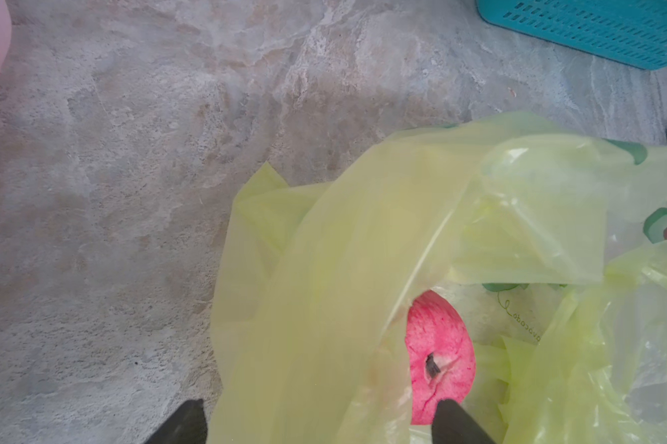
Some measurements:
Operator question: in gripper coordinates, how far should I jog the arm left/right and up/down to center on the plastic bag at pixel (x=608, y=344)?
The alignment correction needed for the plastic bag at pixel (x=608, y=344) in the gripper's own frame is 16.7 centimeters right and 6.3 centimeters down.
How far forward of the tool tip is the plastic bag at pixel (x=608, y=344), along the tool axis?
8.2 centimeters more.
